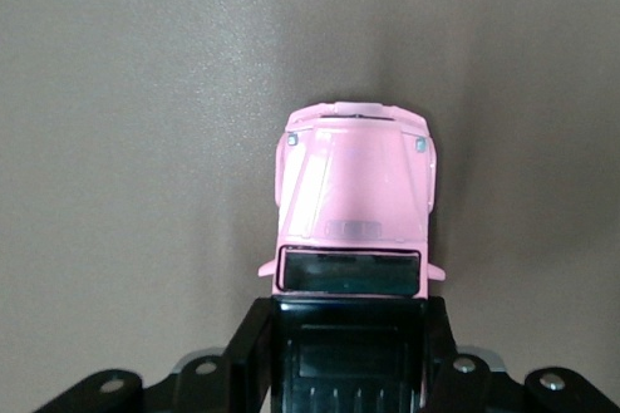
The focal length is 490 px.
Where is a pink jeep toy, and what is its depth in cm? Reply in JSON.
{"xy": [355, 163], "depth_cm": 14.4}
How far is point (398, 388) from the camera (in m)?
0.135
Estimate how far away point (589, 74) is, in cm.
17.5
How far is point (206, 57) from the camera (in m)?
0.168
